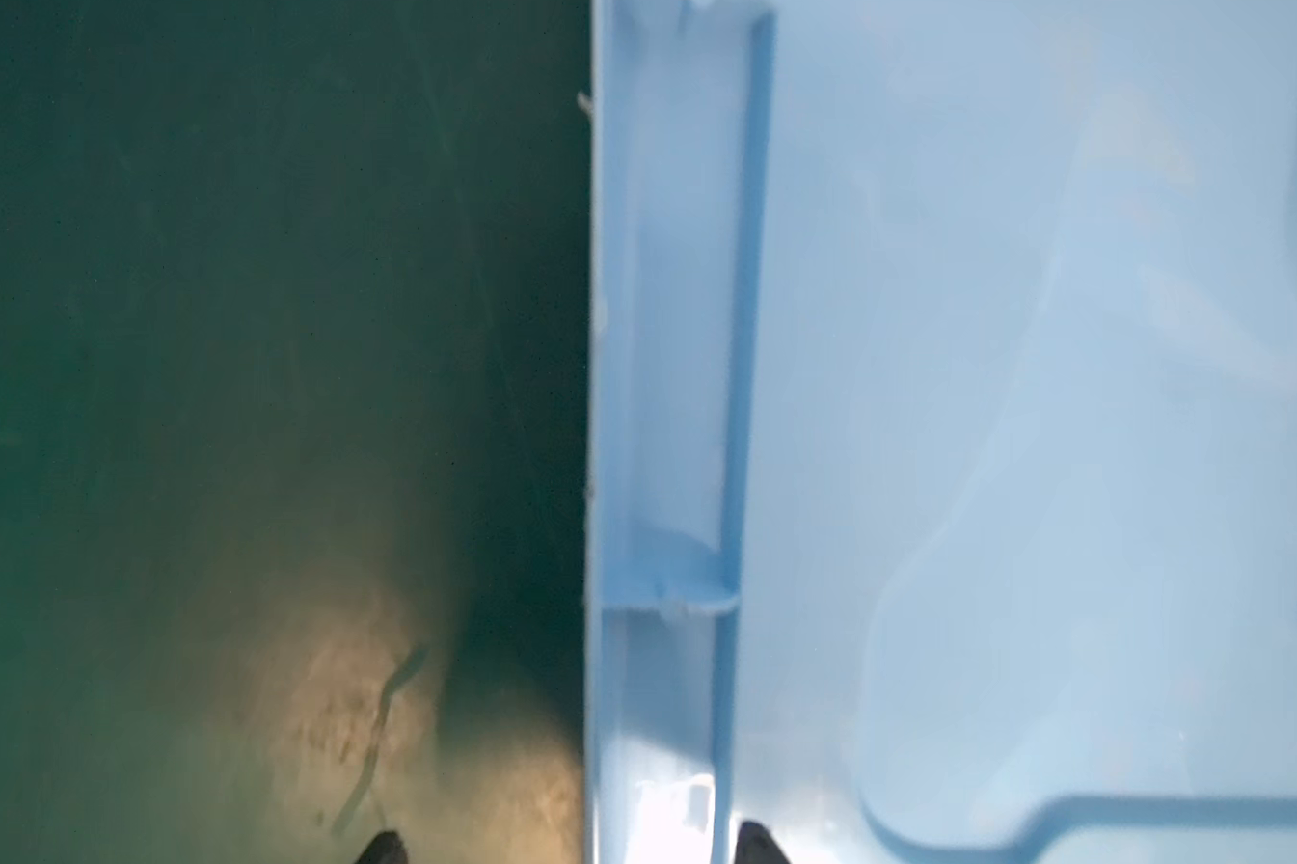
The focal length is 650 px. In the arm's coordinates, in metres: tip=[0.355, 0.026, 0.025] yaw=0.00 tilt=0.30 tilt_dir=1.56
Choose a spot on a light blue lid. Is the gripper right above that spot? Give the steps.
Light blue lid: pixel (1050, 133)
Where the gripper would land: (557, 787)
Error right in the image ~ 0.066 m
Error up in the image ~ 0.094 m
Image right, in the arm's axes = (cos(yaw), sin(yaw)) = (cos(0.00), sin(0.00)) = (1.000, 0.000)
Image up, in the arm's axes = (-sin(yaw), cos(yaw)) = (0.000, 1.000)
Move = error right * image right + error up * image up = 0.066 * (1.000, 0.000) + 0.094 * (0.000, 1.000) = (0.066, 0.094) m
Target = tip + move = (0.355, 0.026) + (0.066, 0.094) = (0.421, 0.120) m
Distance to move = sqrt(0.066**2 + 0.094**2) = 0.115 m
Lined up (within 0.02 m)? 0.115 >= 0.02, so no
